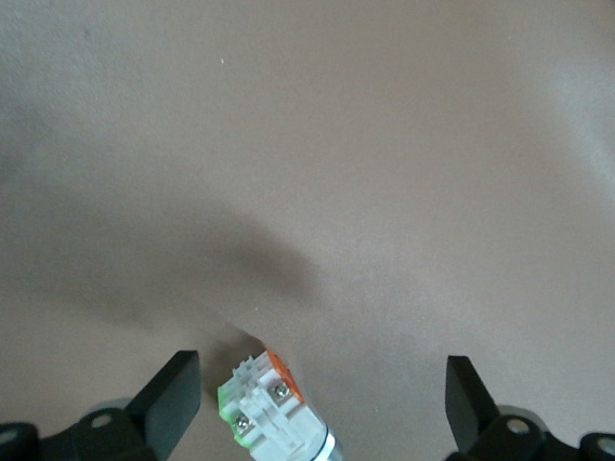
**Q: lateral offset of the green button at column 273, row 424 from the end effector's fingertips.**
left 2.0 centimeters

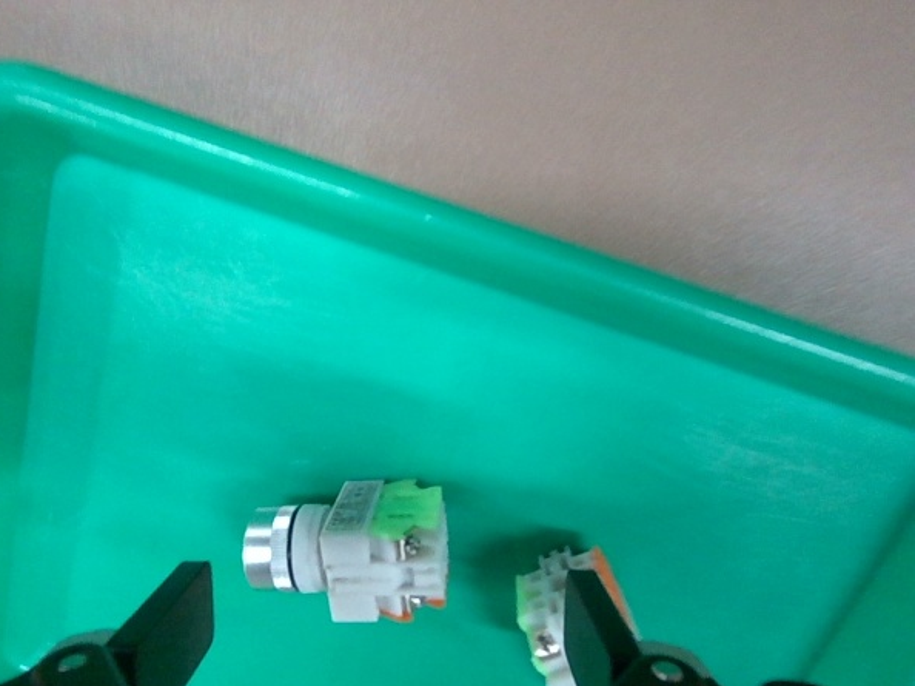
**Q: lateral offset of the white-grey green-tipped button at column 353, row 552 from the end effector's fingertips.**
left 1.1 centimeters

